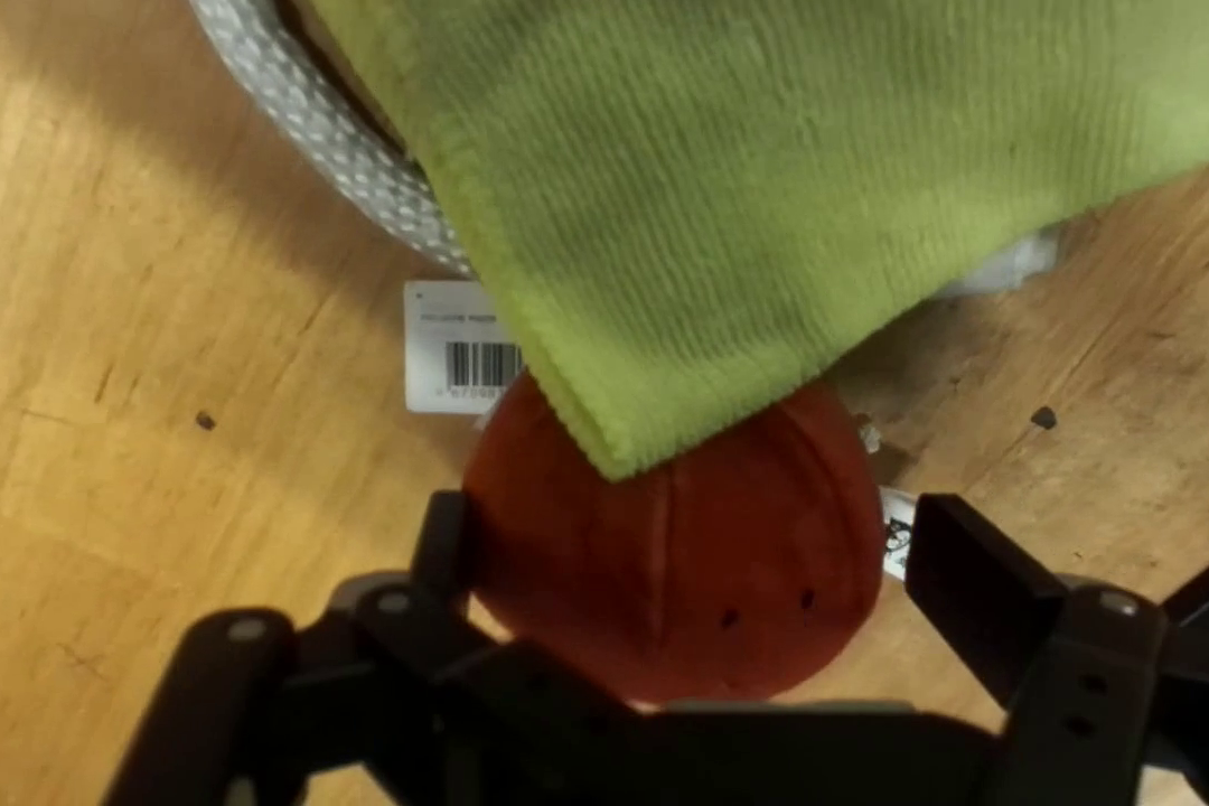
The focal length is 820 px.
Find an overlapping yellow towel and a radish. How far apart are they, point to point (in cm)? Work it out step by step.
Overlapping yellow towel: at (736, 191), depth ≈ 11.8 cm
Radish: at (703, 577), depth ≈ 12.9 cm
Gap in the image plane ≈ 5.8 cm
Depth gap = 12.9 - 11.8 = 1.1 cm
Straight-line distance = √(gap in the image plane² + depth gap²) = √(5.8² + 1.1²) = 5.9 cm
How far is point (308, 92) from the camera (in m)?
0.154
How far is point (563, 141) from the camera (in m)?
0.115
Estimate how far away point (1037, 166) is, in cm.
12.5
